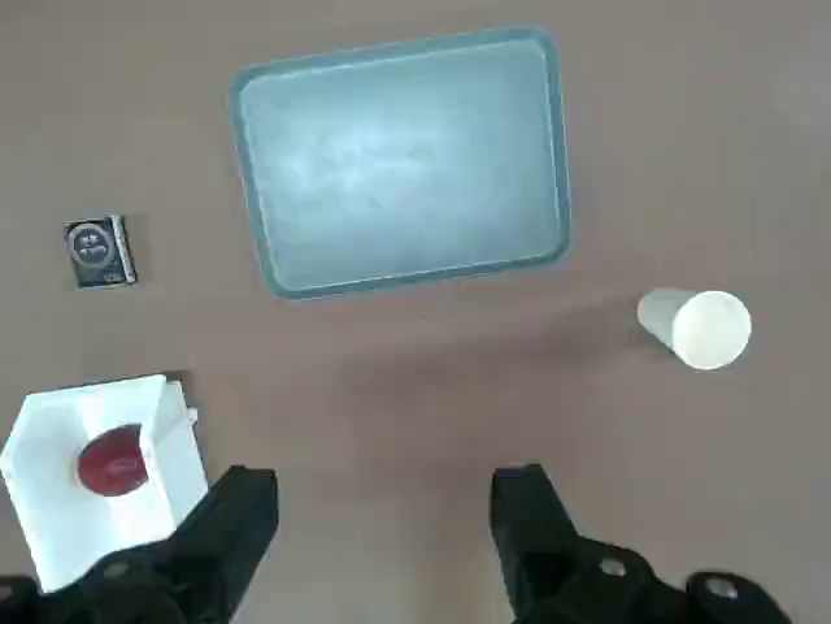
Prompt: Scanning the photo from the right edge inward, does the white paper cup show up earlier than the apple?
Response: yes

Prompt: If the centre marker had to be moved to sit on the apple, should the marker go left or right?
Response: left

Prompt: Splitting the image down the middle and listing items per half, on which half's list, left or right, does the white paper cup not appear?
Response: left

